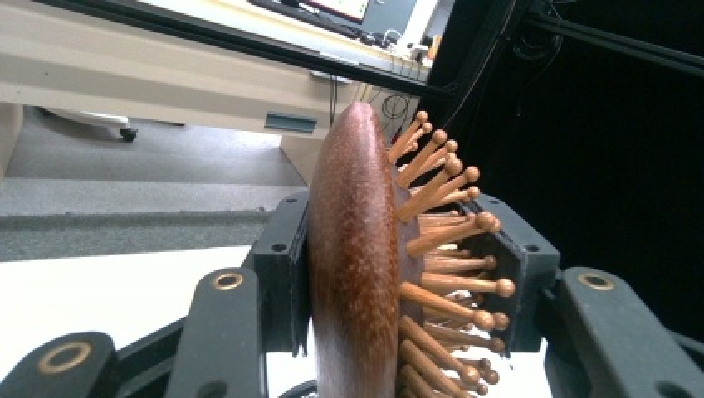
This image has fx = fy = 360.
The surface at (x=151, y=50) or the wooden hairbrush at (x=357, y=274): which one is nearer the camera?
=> wooden hairbrush at (x=357, y=274)
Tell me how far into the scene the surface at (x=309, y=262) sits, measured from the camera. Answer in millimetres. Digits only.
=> 84
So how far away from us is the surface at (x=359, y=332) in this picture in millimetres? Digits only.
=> 66
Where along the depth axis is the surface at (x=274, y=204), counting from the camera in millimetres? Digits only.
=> 1607
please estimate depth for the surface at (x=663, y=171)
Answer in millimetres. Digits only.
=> 955
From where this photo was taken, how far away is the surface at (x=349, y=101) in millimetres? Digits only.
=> 1484
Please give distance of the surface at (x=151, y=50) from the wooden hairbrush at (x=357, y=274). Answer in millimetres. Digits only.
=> 1258
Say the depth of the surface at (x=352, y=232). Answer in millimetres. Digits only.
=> 71
